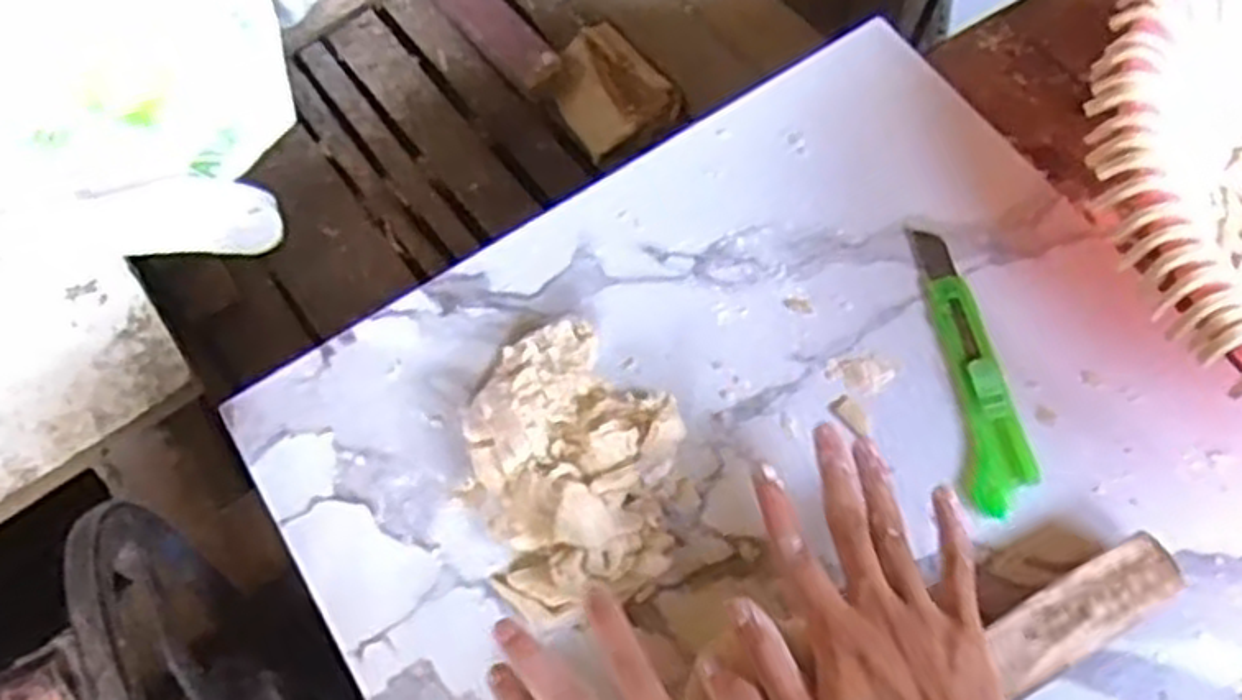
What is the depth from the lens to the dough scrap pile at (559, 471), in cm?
59.5
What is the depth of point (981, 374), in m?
0.61
